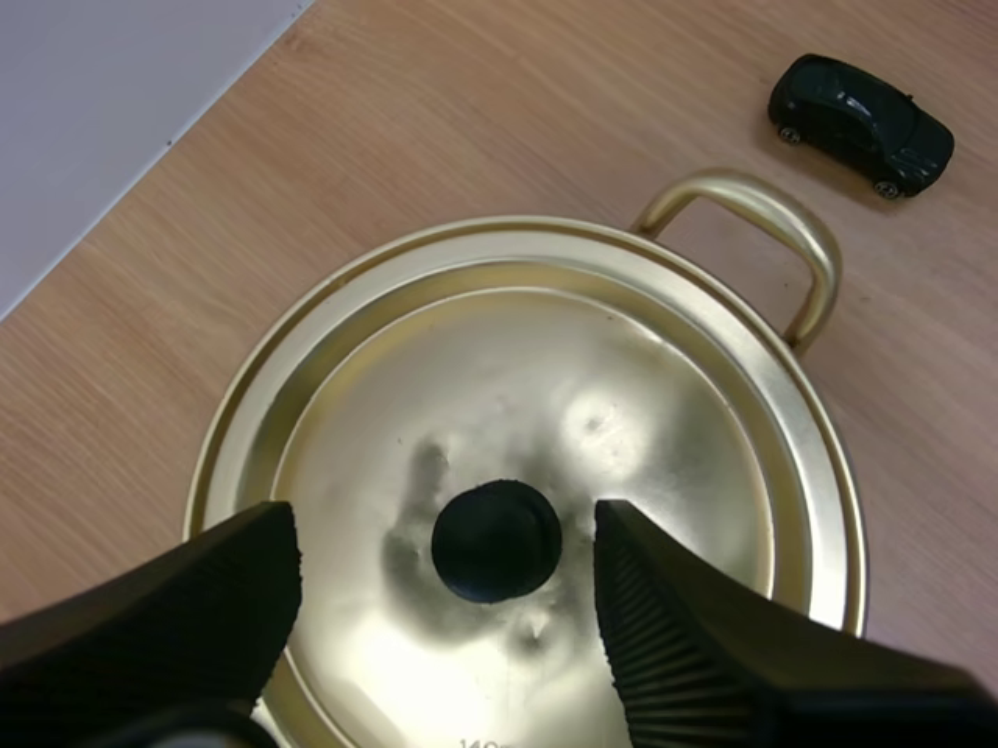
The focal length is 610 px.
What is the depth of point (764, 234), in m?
0.24
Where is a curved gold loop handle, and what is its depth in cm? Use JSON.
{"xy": [749, 211], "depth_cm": 14.5}
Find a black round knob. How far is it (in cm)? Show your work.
Pixel: (498, 538)
Edge pixels: (432, 559), (560, 524)
Apparent size = sqrt((560 - 432)^2 + (559 - 524)^2) = 133 px
True size: about 3.1 cm
Depth = focal length * true size / apparent size = 610 * 3.1 / 133 = 14.2 cm
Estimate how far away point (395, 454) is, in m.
0.15
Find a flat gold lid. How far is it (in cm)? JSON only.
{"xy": [624, 423], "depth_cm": 15.5}
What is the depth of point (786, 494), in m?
0.15
